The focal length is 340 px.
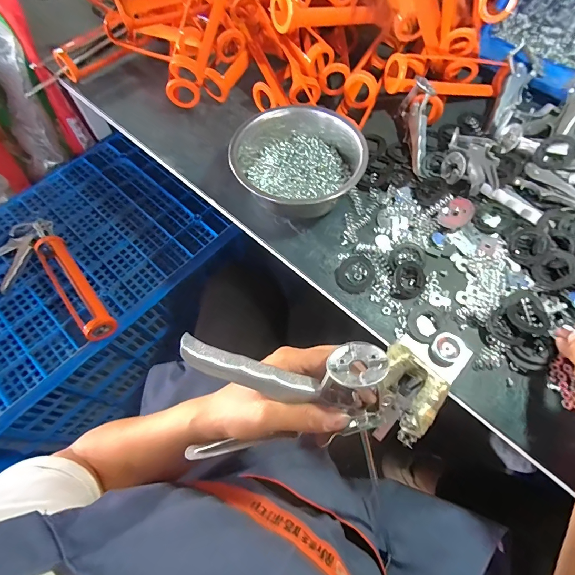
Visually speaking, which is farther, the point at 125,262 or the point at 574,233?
the point at 125,262

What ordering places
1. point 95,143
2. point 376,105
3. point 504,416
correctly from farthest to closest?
1. point 95,143
2. point 376,105
3. point 504,416

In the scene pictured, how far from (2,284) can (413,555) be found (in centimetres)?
86.1

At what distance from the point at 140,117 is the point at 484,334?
2.154ft

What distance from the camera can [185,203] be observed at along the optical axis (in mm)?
776

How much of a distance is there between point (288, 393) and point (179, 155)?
481 millimetres

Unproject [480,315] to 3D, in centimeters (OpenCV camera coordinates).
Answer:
(24.1, 3.5, 41.8)

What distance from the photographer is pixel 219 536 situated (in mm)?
254

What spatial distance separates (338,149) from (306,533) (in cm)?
49.5

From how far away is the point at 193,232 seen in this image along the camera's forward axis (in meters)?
0.735

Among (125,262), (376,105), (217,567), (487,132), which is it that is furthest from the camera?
(125,262)

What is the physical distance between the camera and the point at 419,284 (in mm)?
447

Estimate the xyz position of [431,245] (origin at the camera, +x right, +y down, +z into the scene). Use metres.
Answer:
(0.202, -0.058, 0.475)

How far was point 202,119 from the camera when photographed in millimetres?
615

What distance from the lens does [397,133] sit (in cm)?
58.9

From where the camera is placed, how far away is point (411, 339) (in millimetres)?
415

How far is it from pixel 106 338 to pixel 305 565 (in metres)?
0.531

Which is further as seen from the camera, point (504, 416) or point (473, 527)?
point (473, 527)

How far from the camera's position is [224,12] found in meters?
0.562

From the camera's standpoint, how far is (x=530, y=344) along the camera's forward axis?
0.406 m

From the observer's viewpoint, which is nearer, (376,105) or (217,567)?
(217,567)

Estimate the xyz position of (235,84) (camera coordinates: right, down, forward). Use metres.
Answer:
(-0.092, -0.366, 0.623)

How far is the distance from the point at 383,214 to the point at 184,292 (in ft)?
1.455
